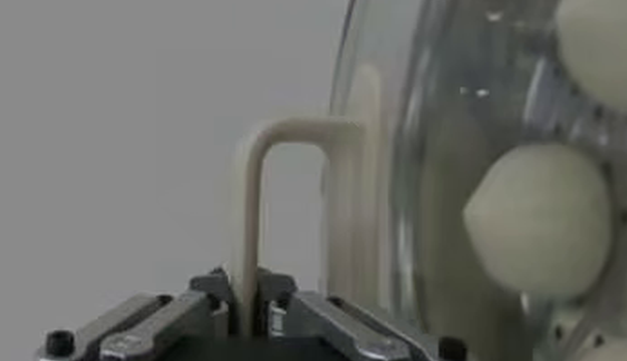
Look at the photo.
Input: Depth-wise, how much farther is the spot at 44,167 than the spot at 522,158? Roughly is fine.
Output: roughly 0.18 metres
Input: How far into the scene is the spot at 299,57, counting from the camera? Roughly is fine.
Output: roughly 0.55 metres
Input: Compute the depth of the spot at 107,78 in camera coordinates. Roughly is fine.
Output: roughly 0.52 metres
